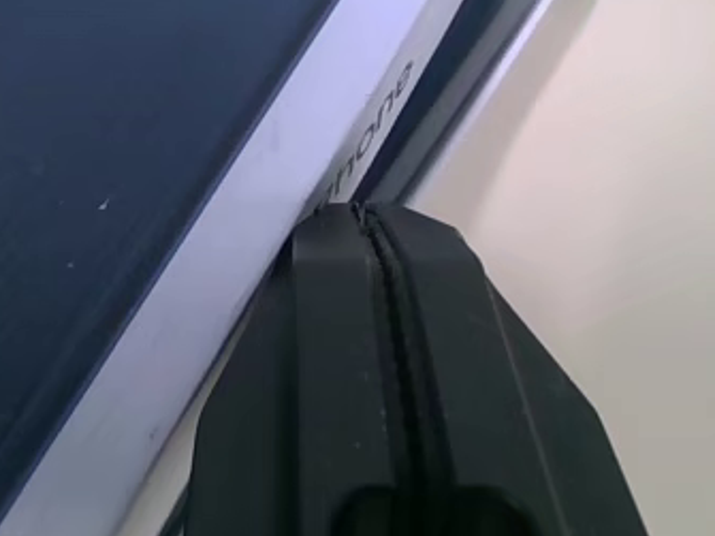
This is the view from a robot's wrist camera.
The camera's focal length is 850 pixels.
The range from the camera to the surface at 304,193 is 8.9 cm.
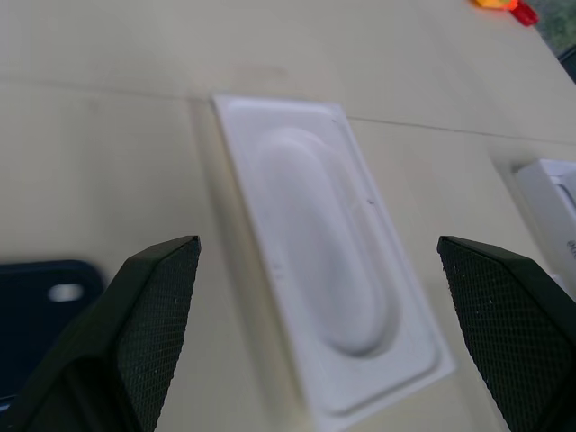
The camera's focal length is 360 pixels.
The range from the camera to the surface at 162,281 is 7.4 cm.
